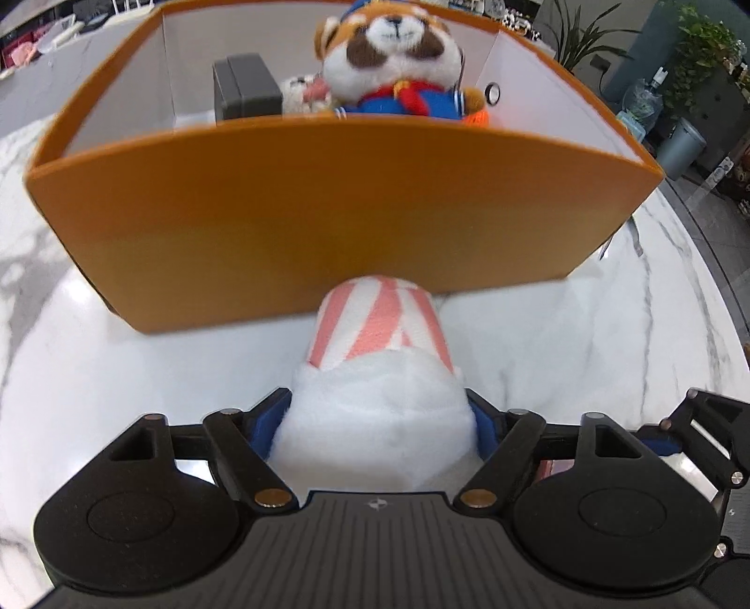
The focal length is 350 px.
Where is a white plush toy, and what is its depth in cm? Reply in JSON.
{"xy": [375, 422], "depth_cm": 8.8}
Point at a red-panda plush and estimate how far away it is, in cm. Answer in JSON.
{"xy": [399, 61], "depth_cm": 12.4}
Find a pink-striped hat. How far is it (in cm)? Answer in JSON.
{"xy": [375, 323], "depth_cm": 10.9}
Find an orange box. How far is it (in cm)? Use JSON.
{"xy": [328, 206], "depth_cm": 11.4}
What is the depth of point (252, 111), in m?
0.16
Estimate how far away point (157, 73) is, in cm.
16.9
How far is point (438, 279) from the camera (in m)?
0.18
